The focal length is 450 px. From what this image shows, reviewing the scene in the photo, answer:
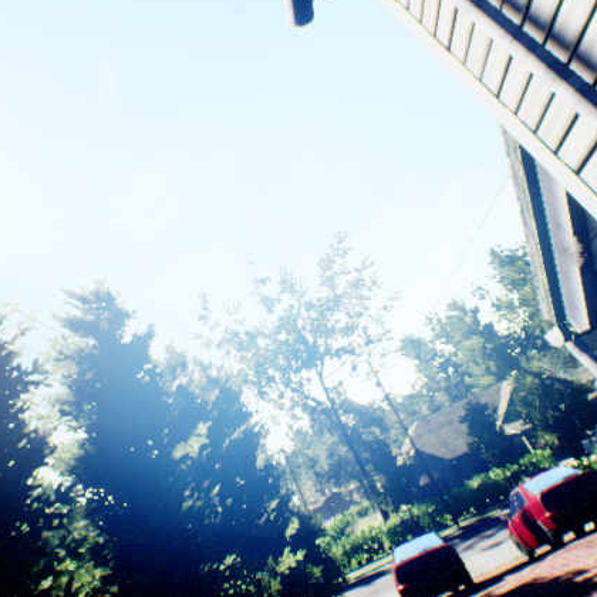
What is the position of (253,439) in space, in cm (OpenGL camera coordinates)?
(-230, -655, -2217)

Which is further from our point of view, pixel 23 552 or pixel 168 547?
pixel 168 547

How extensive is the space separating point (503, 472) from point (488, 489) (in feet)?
5.59

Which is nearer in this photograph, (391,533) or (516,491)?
(516,491)

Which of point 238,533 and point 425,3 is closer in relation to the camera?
point 425,3

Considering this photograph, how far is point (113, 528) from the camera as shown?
9.65m

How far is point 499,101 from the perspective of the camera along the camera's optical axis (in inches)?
110

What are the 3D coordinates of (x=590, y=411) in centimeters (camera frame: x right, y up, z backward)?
(1402, -531, -2489)

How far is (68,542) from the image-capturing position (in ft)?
18.5

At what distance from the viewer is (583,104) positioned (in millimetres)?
2120

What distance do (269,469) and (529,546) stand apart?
10.2m

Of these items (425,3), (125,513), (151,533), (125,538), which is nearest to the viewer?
(425,3)

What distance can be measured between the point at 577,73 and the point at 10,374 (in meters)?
7.00

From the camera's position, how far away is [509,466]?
3596cm

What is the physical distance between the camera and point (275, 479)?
21.7 meters

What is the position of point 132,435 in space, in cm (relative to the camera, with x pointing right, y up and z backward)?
(-398, -319, -1071)

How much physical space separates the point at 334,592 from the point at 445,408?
3588 cm

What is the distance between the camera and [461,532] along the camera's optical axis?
30792mm

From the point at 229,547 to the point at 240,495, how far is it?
1.64 m

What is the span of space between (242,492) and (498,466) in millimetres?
24047

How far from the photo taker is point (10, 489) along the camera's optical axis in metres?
5.32

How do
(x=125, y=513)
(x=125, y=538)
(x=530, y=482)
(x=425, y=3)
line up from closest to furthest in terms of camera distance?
(x=425, y=3), (x=125, y=538), (x=125, y=513), (x=530, y=482)

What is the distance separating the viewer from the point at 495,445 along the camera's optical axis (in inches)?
1288
